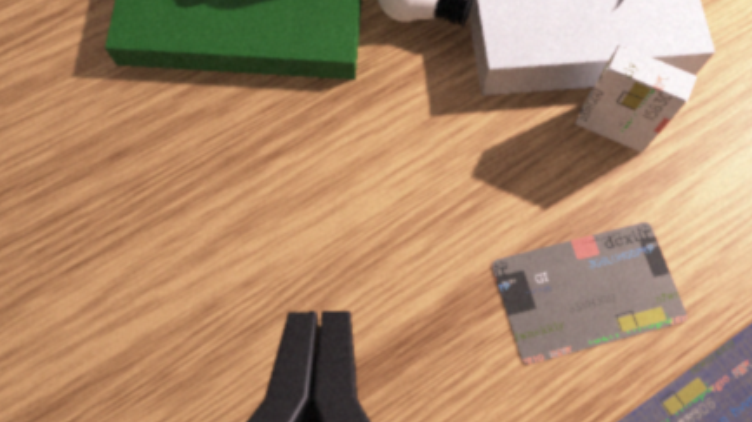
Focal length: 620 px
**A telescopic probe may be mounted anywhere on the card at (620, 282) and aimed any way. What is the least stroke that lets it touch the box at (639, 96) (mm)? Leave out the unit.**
39

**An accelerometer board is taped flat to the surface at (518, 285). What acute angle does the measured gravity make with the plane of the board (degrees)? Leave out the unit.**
90

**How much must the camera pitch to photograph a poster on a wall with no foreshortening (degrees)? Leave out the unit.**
68

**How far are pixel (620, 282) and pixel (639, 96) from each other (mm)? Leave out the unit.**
89

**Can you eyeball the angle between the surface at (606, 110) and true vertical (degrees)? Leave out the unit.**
0

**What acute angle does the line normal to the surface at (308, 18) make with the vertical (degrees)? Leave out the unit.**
0

